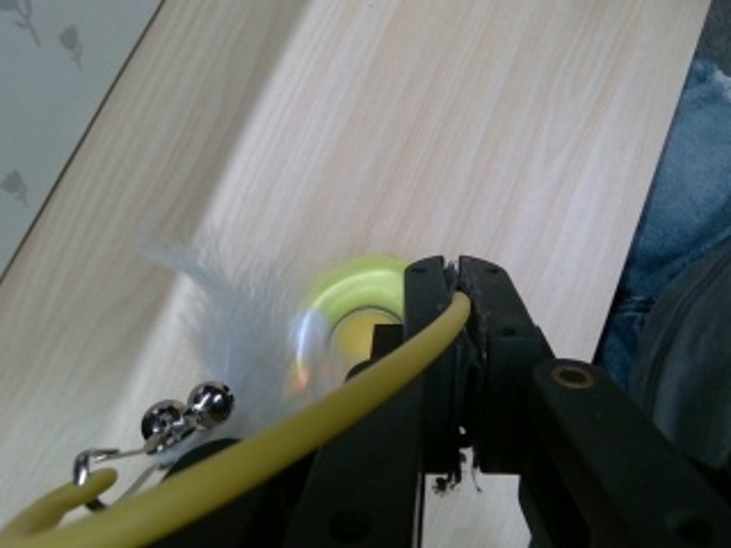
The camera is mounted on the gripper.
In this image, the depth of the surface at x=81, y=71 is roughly 272 mm.
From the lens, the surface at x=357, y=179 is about 294 mm away.
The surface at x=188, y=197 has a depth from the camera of 294 mm.
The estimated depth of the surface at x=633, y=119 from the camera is 297 mm.
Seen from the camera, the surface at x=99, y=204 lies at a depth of 295 mm.
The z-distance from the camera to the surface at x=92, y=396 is 279 mm.
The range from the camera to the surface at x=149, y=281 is 288 mm.
